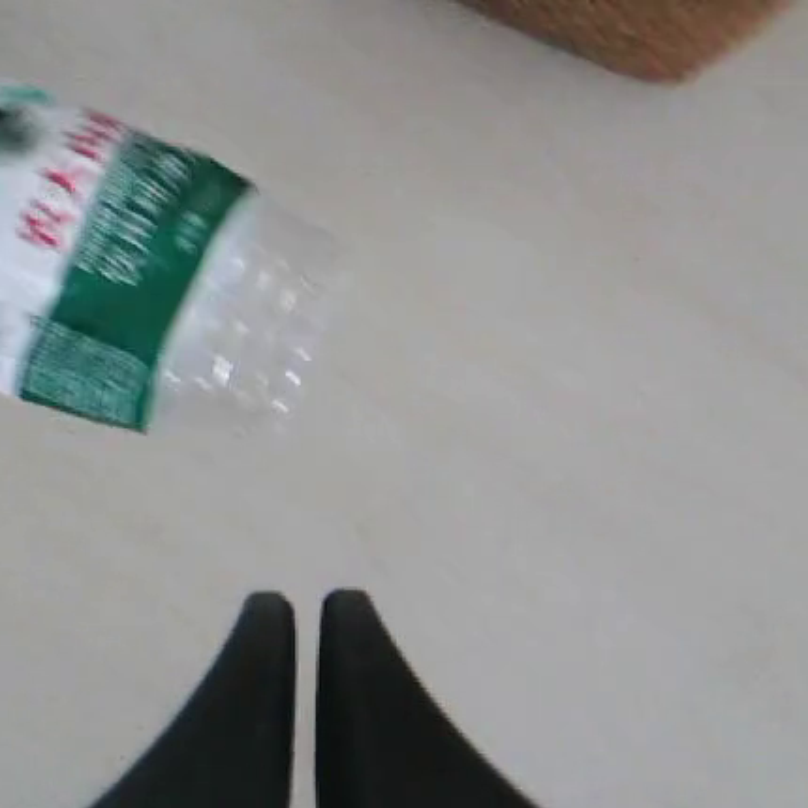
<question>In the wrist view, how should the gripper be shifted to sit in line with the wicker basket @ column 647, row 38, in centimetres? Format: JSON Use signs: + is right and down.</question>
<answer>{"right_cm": 11.3, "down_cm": -8.0}</answer>
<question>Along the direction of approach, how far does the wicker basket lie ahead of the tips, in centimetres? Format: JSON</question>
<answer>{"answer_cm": 22.7}</answer>
